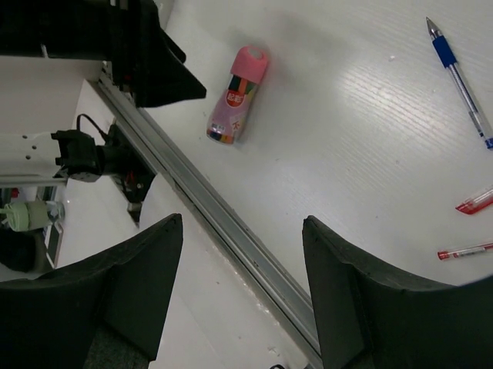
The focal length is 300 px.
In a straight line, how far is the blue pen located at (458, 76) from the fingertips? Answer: ~0.255 m.
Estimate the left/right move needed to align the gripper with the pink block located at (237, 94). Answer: 0.017 m to the left.
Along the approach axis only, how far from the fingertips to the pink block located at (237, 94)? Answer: ~0.265 m.
